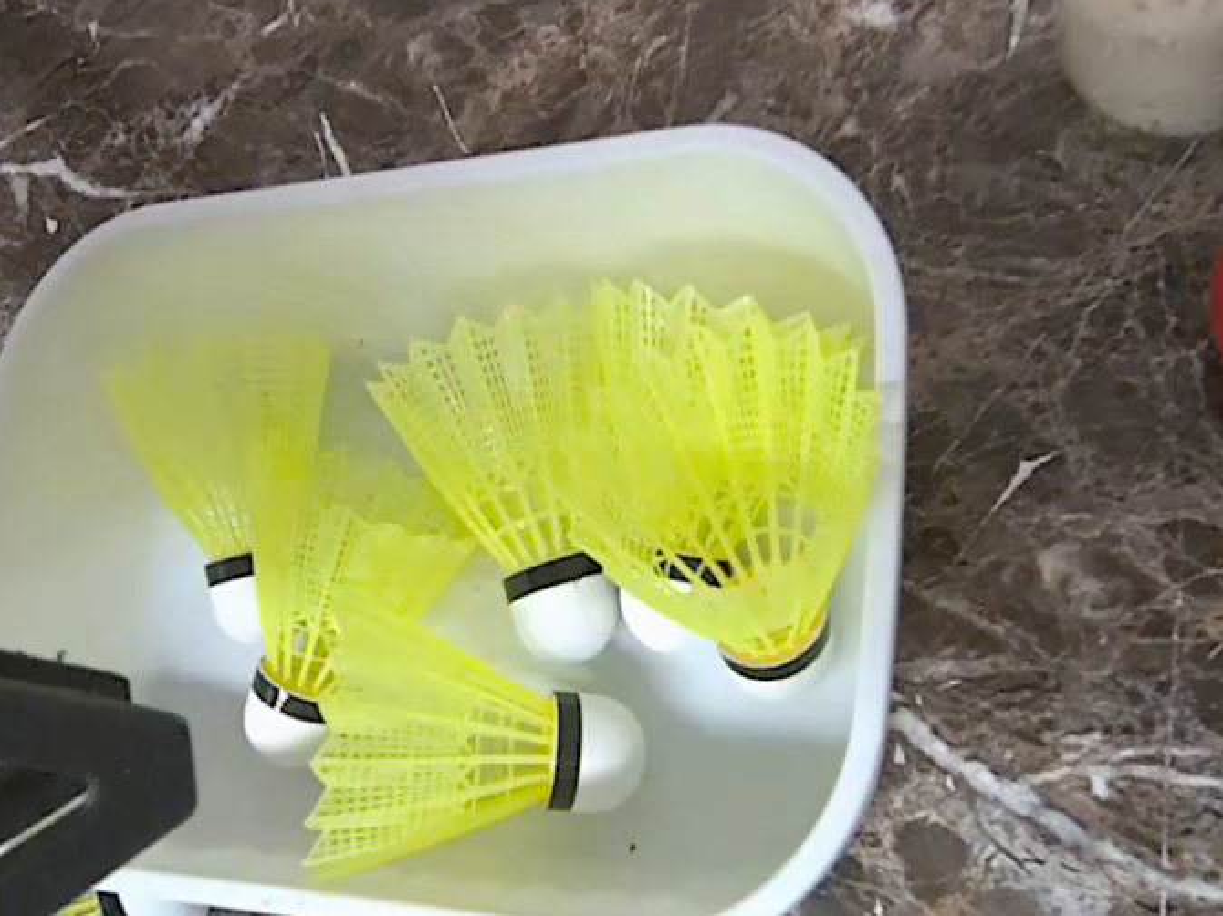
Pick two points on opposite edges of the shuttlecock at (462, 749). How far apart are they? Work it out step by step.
True size ≈ 4.4 cm
Edges: (435, 635), (481, 826)
Size in pixels = √((481 − 435)² + (826 − 635)²) = 196 px
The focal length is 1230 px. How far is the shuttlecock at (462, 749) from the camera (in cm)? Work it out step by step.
Distance = focal length × true size ÷ size in pixels = 1230 × 4.4 ÷ 196 = 27.6 cm
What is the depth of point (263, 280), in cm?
32.1
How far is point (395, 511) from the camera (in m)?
0.331
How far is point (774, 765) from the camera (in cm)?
29.0
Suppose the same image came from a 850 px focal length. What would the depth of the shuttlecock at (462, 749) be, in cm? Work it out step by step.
Distance = focal length × true size ÷ size in pixels = 850 × 4.4 ÷ 196 = 19.1 cm
